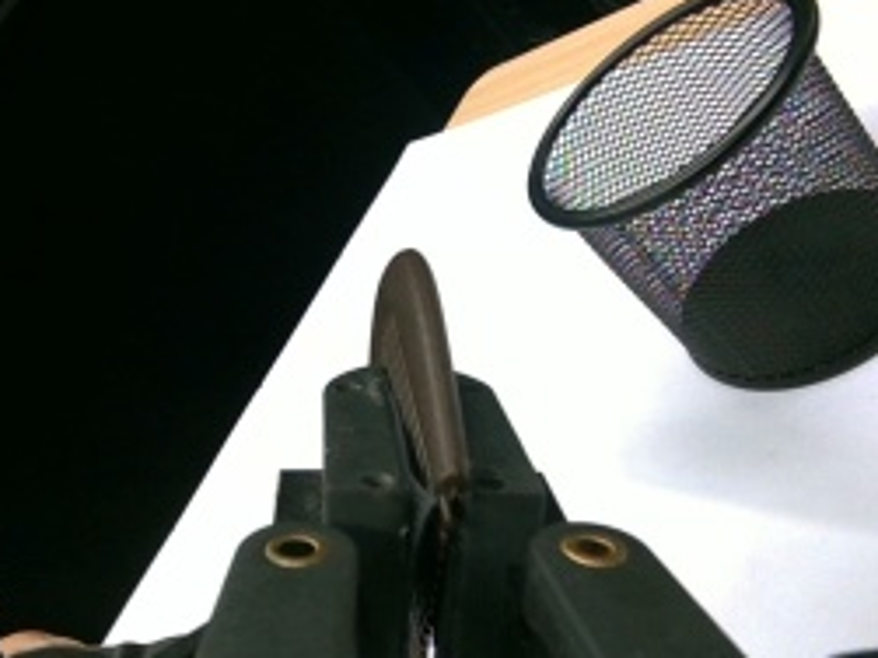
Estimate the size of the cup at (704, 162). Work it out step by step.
True span ≈ 12.6 cm
Edge pixels: (638, 37), (820, 380)
Span in pixels = √((820 − 638)² + (380 − 37)²) = 388 px
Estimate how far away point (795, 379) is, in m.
0.245
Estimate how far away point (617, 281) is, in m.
0.346
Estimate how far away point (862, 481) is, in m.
0.217
